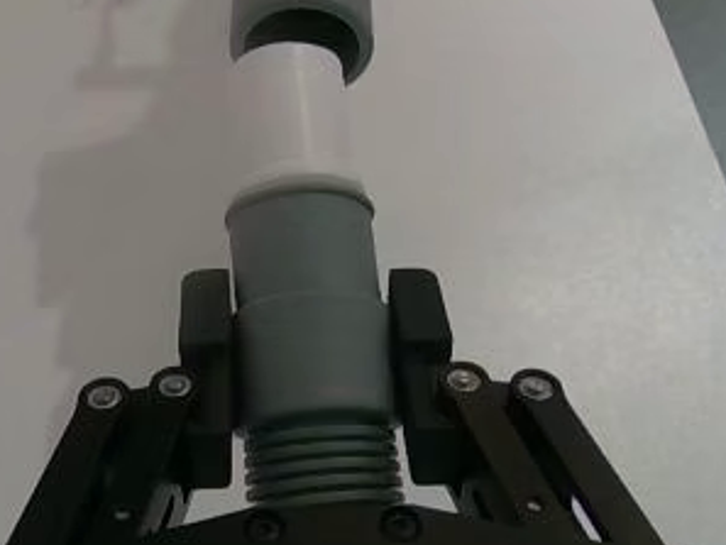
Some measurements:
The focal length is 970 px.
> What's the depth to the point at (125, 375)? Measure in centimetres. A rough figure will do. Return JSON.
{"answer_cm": 28}
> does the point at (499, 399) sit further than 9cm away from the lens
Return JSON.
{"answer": true}
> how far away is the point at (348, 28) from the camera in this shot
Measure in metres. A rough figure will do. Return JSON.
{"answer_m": 0.19}
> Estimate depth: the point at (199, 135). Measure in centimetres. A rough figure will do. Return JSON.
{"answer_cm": 34}
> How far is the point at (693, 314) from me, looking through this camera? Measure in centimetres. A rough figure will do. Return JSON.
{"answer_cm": 31}
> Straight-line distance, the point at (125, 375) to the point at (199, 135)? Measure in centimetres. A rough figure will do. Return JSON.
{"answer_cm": 10}
